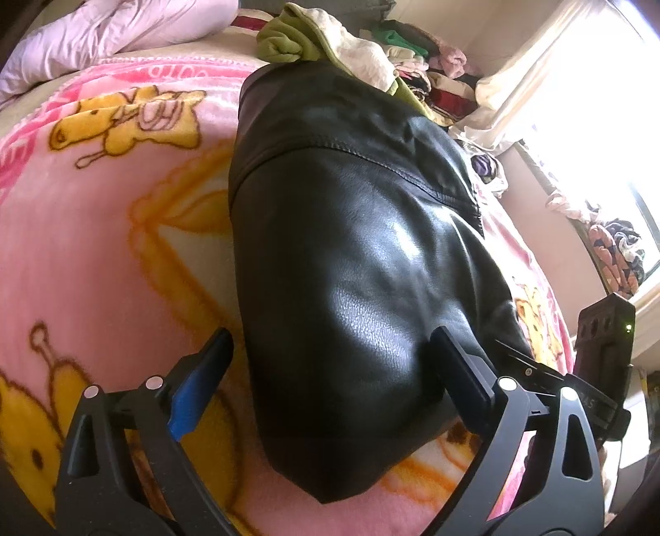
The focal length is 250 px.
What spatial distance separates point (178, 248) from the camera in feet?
0.486

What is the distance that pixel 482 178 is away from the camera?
1.319 m

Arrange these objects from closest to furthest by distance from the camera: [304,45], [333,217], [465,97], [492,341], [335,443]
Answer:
[335,443] → [333,217] → [492,341] → [304,45] → [465,97]

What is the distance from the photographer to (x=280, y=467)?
0.266 ft

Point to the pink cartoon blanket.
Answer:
(103,247)

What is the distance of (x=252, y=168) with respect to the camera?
118mm

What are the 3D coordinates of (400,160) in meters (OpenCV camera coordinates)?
(0.046, -0.066, 0.150)

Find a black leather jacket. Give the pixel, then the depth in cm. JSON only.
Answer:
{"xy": [351, 256], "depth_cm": 9.6}

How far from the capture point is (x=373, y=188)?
4.72 inches

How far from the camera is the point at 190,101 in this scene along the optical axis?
234mm

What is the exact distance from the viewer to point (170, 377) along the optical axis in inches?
2.73

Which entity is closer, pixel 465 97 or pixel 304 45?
pixel 304 45

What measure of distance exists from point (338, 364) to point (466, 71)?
204.0 cm

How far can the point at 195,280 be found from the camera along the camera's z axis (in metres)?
0.143

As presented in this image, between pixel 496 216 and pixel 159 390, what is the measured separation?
23.88 inches

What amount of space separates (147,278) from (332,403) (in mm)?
131

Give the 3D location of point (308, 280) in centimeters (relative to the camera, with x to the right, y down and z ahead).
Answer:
(-0.7, 0.6, 8.8)

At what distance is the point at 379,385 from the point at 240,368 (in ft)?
0.275

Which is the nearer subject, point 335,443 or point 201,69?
point 335,443
